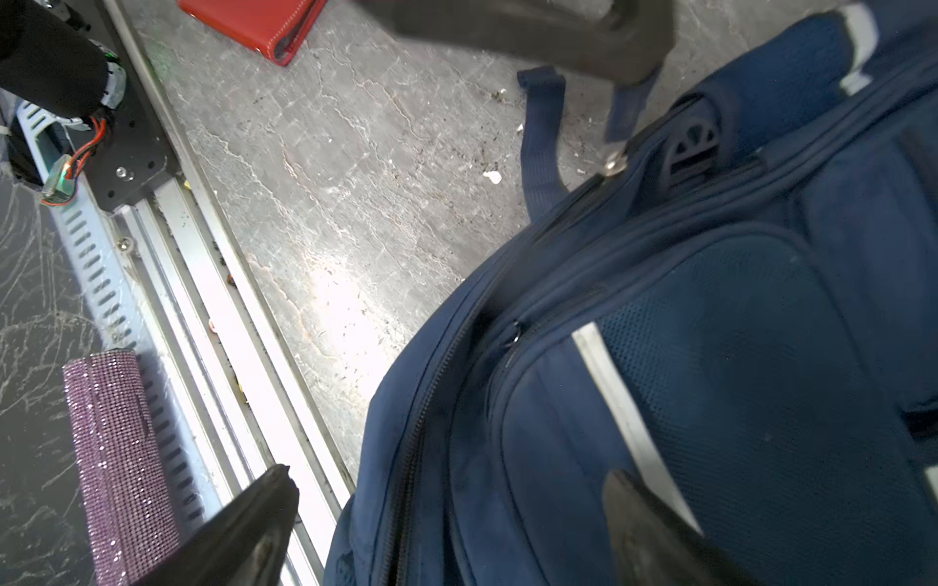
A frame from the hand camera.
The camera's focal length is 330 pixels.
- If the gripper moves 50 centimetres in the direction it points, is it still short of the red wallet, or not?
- No
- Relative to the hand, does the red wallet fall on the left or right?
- Left
